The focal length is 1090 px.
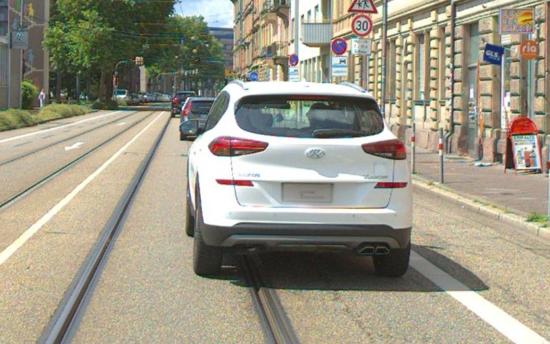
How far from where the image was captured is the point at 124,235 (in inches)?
484

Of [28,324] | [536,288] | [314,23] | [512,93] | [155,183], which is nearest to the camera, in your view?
[28,324]

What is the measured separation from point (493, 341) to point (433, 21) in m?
25.4

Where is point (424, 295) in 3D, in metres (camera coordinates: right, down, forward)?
(1.19, 0.94, 8.85)

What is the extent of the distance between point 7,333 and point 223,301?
1.88 m

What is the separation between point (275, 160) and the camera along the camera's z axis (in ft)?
27.5

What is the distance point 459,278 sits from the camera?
9.78 metres

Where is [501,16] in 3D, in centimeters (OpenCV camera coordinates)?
(464, -303, 2230)

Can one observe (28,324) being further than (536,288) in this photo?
No

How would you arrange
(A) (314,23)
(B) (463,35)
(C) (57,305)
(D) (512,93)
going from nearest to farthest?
(C) (57,305) < (D) (512,93) < (B) (463,35) < (A) (314,23)

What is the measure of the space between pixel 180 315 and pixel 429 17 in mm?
26027

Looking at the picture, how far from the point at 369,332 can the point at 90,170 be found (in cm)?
1547

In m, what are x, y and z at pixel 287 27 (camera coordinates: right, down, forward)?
(0.88, -9.71, 76.71)

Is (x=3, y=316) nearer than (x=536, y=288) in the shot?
Yes

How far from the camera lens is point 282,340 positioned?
829cm

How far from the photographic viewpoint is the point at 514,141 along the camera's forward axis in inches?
879

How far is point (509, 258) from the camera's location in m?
11.3

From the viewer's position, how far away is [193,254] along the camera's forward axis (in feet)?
35.2

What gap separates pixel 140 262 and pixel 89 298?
172 centimetres

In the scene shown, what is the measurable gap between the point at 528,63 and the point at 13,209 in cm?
1330

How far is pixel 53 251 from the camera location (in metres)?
10.7

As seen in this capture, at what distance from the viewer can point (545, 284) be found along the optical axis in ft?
31.8

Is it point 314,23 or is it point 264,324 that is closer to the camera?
point 264,324
